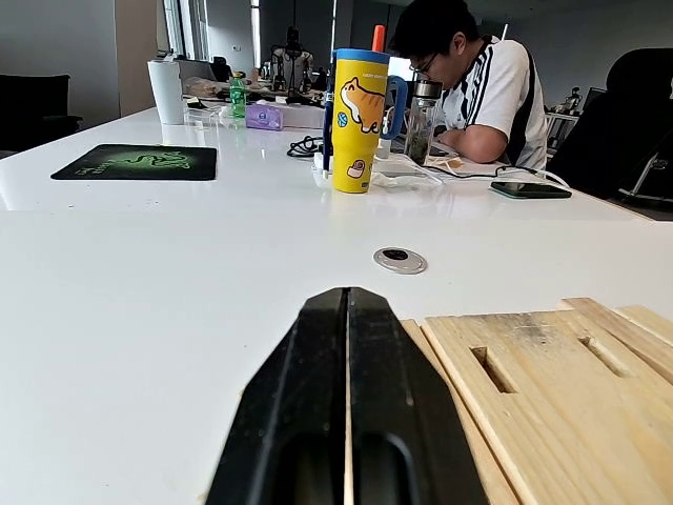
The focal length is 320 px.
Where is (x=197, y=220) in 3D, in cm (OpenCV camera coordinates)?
(-18.4, -7.0, 40.1)

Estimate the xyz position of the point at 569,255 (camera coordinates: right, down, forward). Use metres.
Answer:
(0.291, -0.027, 0.411)

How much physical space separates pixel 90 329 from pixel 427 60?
44.99 inches

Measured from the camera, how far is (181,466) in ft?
0.500

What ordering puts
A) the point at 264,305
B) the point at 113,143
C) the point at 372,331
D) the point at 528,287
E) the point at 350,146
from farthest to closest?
the point at 113,143
the point at 350,146
the point at 528,287
the point at 264,305
the point at 372,331

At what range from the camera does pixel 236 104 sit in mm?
1246

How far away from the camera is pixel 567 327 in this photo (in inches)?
9.21

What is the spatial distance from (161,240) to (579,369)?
0.388 meters

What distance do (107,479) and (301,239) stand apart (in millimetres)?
280

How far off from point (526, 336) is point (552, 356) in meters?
0.020

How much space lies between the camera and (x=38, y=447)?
152 millimetres

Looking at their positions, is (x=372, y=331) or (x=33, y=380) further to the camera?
(x=33, y=380)

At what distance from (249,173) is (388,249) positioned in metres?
0.388

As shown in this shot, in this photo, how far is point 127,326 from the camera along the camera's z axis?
0.752 ft

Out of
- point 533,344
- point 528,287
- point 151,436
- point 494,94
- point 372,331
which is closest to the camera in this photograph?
point 372,331

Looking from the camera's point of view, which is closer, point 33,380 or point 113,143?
point 33,380

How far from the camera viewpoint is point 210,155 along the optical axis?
28.06 inches

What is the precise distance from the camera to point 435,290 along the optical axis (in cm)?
30.8

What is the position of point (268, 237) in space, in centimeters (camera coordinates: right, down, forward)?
(-9.0, -4.6, 38.0)

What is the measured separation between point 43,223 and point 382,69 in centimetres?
48.4

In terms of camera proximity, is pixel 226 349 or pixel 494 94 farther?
pixel 494 94

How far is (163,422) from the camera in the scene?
17.0 centimetres

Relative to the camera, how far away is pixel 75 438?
0.158m
